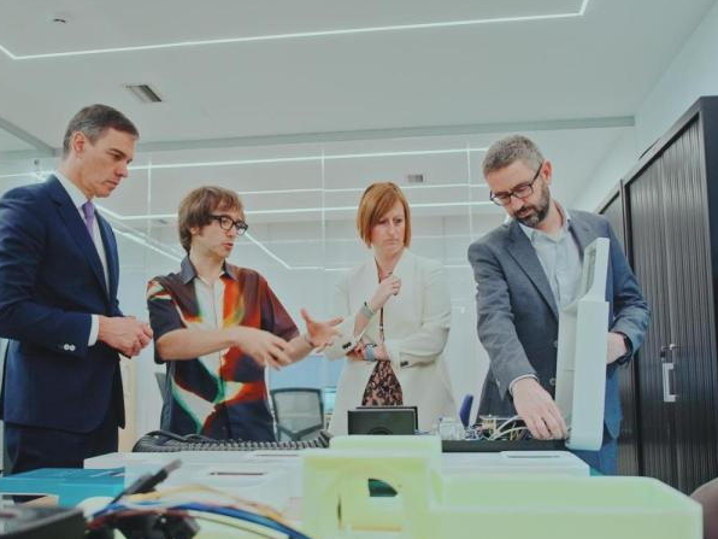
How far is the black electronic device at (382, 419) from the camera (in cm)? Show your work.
Edge pixels: (347, 420), (418, 420)
Physical size ≈ 15.5 cm
Apparent size = 418 - 347 = 71 px
Focal length ≈ 730 px
Depth = focal length · physical size / apparent size = 730 · 15.5 / 71 = 159.4 cm
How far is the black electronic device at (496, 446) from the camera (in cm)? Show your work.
Edge pixels: (442, 446), (565, 445)
Physical size ≈ 26.8 cm
Apparent size = √((565 - 442)² + (446 - 445)²) = 123 px
Depth = focal length · physical size / apparent size = 730 · 26.8 / 123 = 159.1 cm
